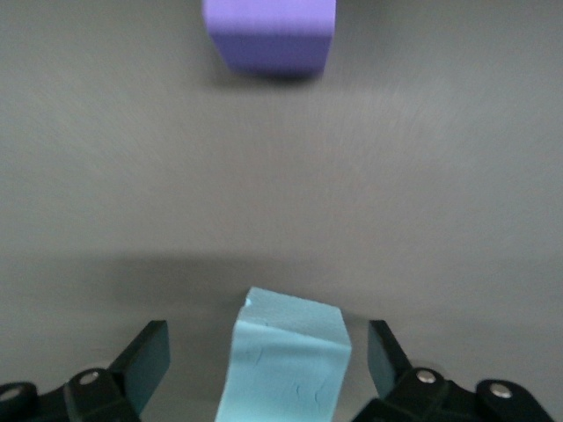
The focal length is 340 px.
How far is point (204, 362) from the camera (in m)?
0.23
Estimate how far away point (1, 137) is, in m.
0.22
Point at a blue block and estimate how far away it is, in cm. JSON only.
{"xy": [286, 360], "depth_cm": 15.5}
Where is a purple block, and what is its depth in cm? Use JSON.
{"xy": [268, 31], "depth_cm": 16.3}
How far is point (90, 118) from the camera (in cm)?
22.1
